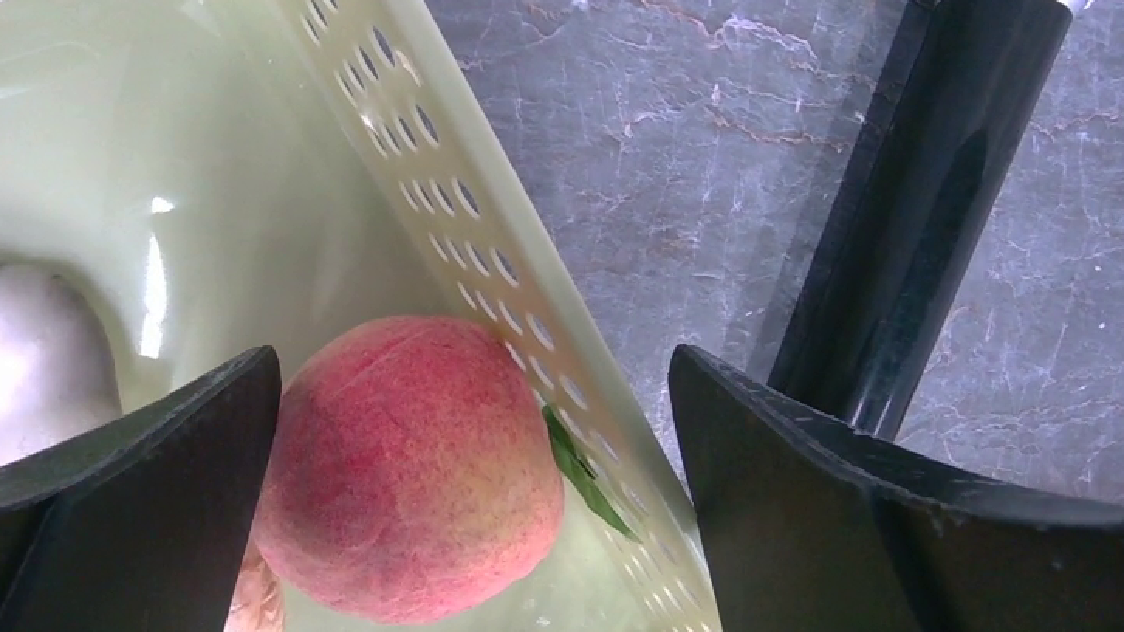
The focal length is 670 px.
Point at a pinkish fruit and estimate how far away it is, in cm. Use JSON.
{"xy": [411, 502], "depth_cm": 12.9}
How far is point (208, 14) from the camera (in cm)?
16.6
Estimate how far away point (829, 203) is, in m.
0.23
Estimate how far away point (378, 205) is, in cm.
18.3
